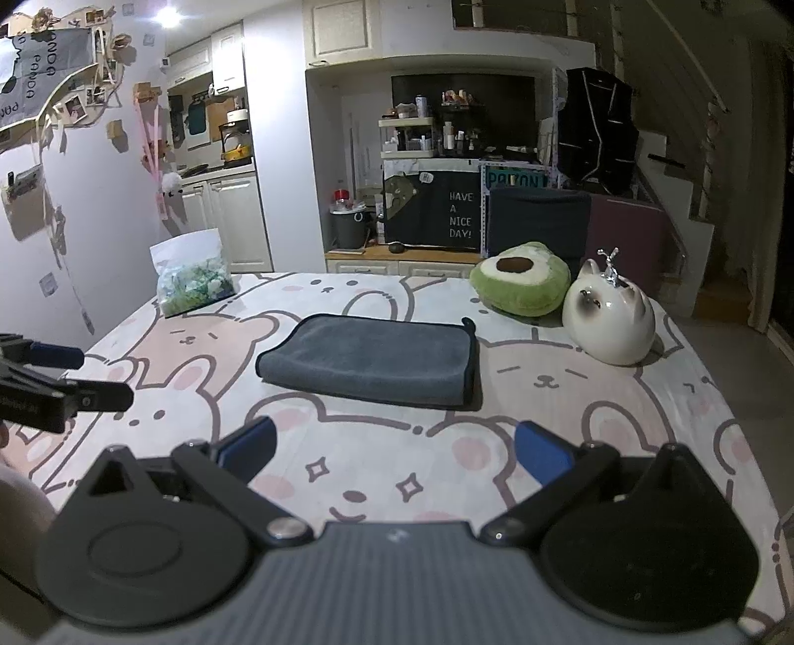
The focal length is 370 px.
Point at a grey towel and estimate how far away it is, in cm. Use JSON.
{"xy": [370, 359], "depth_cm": 52.5}
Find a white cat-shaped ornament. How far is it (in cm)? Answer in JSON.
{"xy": [608, 314], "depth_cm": 47.2}
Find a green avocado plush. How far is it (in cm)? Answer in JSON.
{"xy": [525, 281], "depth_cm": 57.0}
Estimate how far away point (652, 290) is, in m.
1.84
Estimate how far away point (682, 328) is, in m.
1.88
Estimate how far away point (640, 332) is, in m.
0.46
